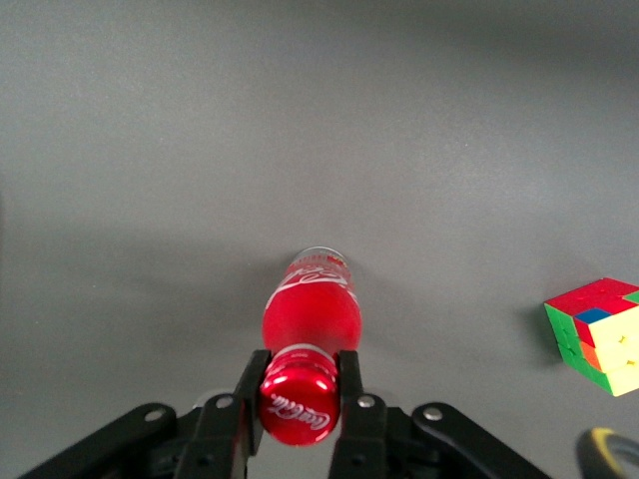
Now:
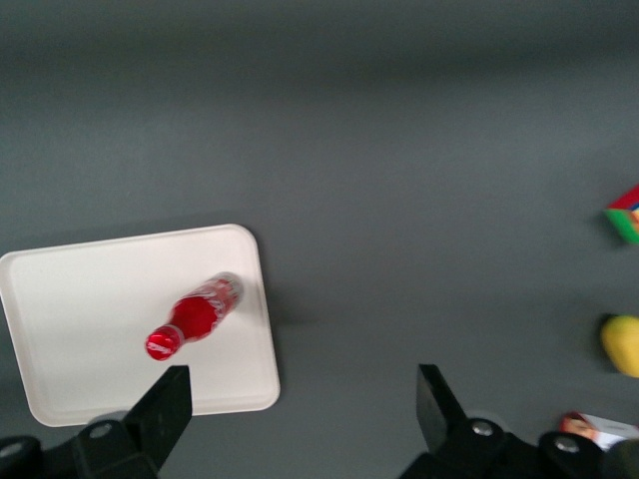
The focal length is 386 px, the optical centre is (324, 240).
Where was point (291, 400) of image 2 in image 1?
out of view
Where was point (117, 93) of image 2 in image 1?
out of view
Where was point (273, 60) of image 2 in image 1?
out of view
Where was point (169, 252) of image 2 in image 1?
out of view
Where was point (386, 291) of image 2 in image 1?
[157, 337]
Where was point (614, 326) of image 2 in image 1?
out of view
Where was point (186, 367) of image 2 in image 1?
on the gripper
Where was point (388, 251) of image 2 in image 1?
[174, 275]
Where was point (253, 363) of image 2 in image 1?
out of view
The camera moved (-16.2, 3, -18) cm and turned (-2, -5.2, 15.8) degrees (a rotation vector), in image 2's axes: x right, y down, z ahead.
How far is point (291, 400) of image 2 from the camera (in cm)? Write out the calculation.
In image 1: out of view, so can't triangulate
Depth by eye ≈ 52.3 cm
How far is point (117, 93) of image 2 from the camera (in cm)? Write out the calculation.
In image 1: out of view, so can't triangulate
Depth by eye ≈ 46.9 cm
